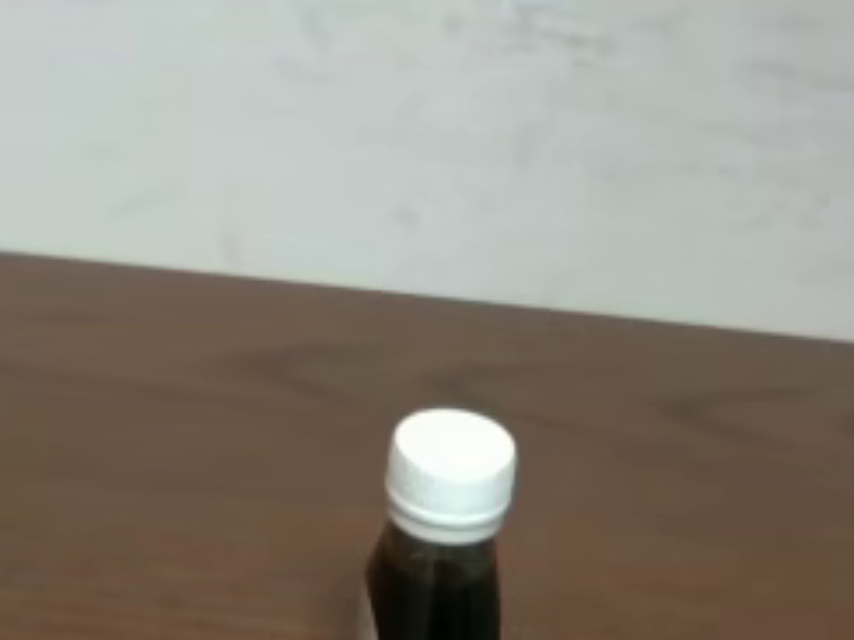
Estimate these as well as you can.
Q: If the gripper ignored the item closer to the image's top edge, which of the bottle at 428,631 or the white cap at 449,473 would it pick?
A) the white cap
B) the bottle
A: B)
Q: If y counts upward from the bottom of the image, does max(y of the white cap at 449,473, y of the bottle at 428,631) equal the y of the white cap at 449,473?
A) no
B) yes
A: B)
